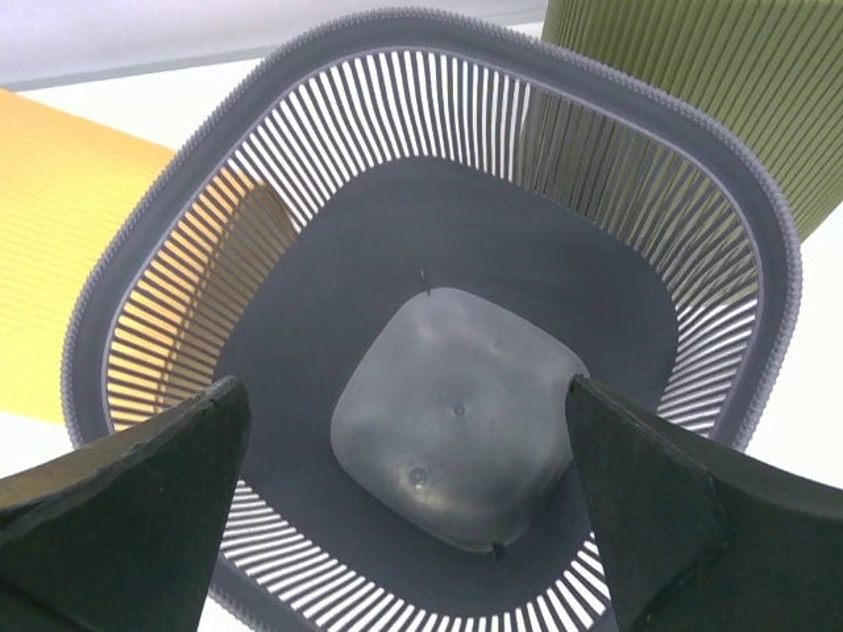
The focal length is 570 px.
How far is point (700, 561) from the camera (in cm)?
8.1
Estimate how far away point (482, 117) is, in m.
0.29
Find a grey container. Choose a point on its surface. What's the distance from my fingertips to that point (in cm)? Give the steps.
Where the fingertips would meet: pixel (406, 389), depth ≈ 14.9 cm
Grey container: pixel (440, 187), depth ≈ 35.4 cm
Ahead = object depth - fingertip depth = 35.4 - 14.9 = 20.5 cm
Right of the fingertips ≈ 1.9 cm
Down from the fingertips ≈ -10.1 cm
Total distance = √(ahead² + right² + down²) = √(20.5² + 1.9² + (-10.1)²) = 22.9 cm
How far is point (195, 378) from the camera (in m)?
0.29
